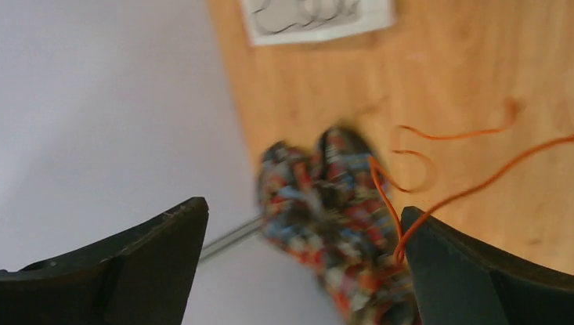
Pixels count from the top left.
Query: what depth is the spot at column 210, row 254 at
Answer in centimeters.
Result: Looks like 80.9 centimetres.
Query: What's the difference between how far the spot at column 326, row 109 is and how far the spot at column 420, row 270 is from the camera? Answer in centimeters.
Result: Around 38.7 centimetres deeper.
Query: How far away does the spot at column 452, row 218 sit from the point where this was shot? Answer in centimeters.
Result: It's roughly 38.3 centimetres from the lens.
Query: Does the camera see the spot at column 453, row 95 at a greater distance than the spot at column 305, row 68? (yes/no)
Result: No
